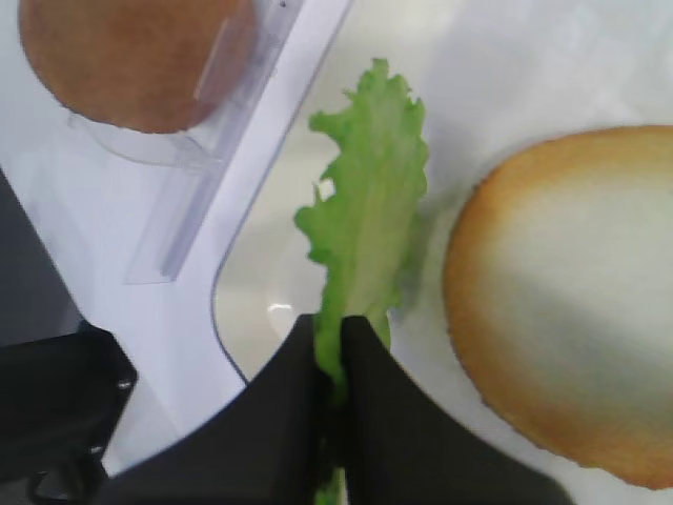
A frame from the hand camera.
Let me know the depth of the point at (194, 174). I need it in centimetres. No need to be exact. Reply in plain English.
That's 29 cm.

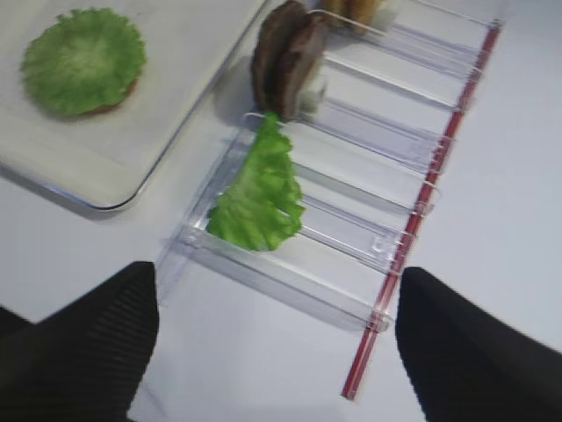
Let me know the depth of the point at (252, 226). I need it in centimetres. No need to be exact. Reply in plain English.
That's 33 cm.

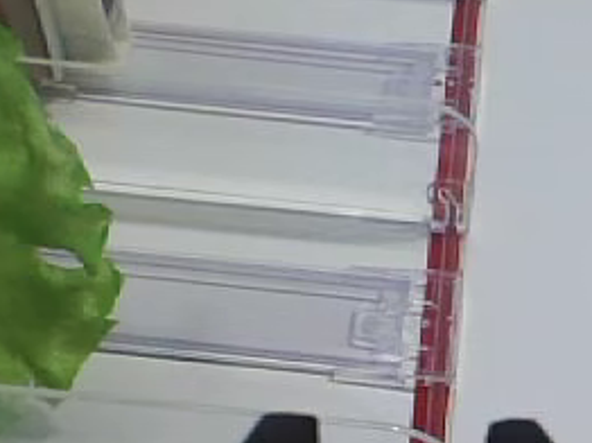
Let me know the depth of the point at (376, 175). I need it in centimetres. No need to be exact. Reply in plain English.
That's 37 cm.

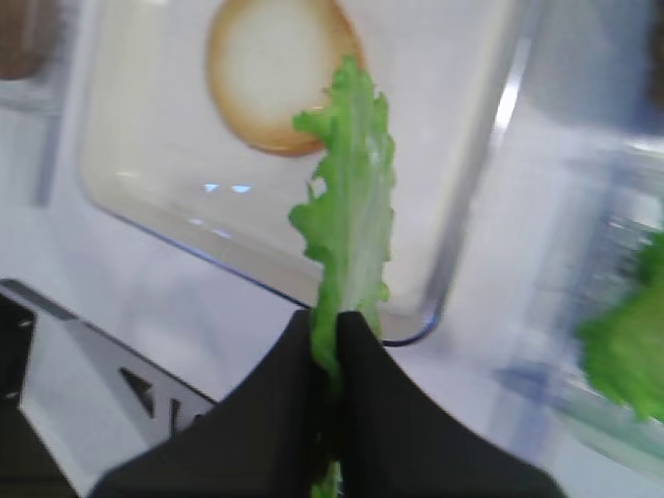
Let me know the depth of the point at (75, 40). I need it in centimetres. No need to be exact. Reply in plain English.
That's 37 cm.

